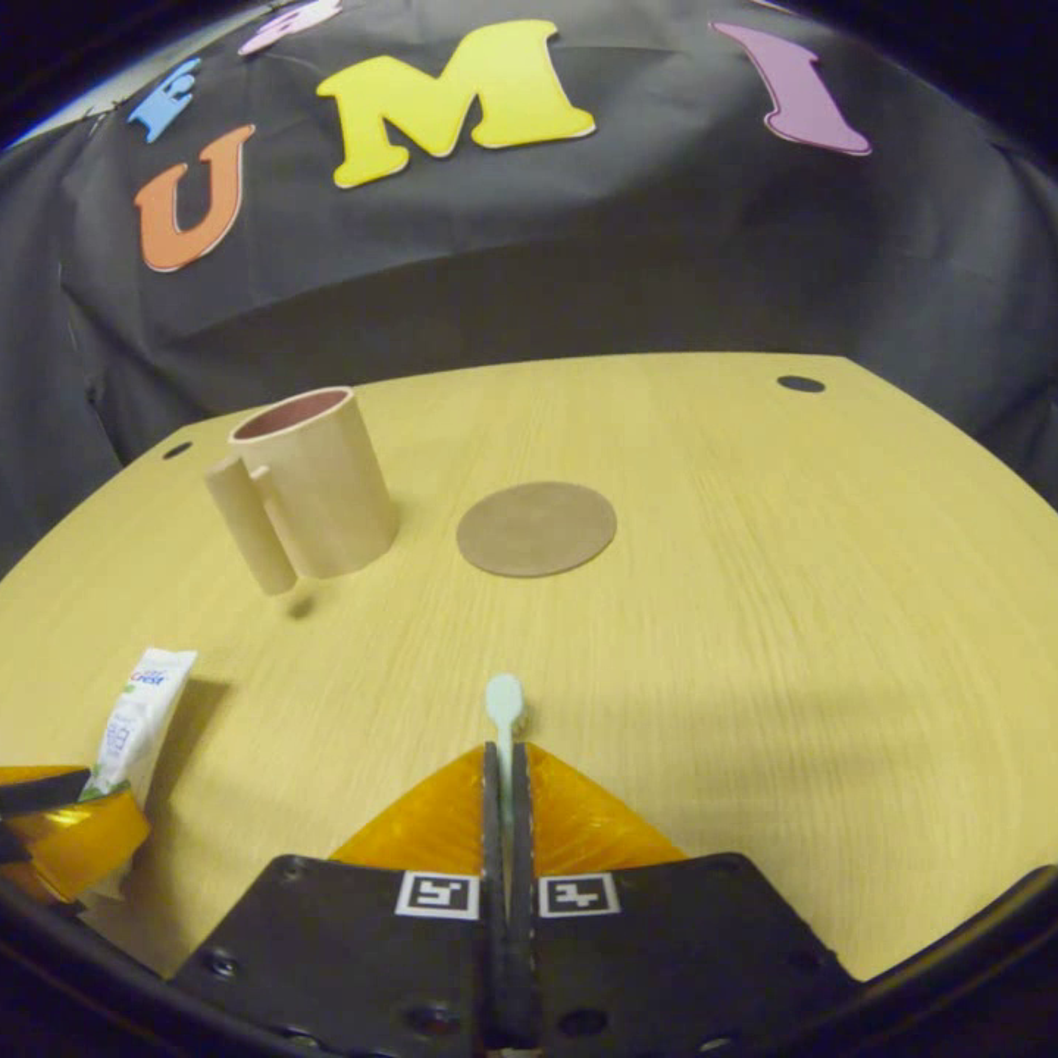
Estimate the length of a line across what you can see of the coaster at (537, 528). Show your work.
Physical span ≈ 9.0 cm
Edge pixels: (457, 530), (616, 530)
Apparent span = 616 − 457 = 159 px
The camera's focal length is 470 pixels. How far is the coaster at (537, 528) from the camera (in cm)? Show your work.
Distance = focal length × physical span / apparent span = 470 × 9.0 / 159 = 26.6 cm
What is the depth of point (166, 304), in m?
0.550
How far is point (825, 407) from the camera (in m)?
0.354
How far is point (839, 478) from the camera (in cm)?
25.9
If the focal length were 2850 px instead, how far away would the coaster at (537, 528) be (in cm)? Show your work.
Distance = focal length × physical span / apparent span = 2850 × 9.0 / 159 = 161.3 cm
